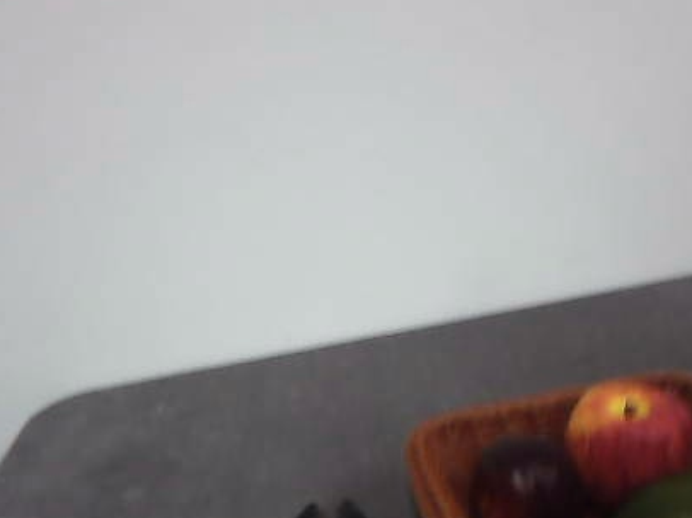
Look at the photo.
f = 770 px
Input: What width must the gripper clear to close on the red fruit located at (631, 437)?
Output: 6.7 centimetres
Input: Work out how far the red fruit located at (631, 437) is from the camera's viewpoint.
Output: 41.0 centimetres
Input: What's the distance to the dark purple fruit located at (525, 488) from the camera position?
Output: 40.5 centimetres
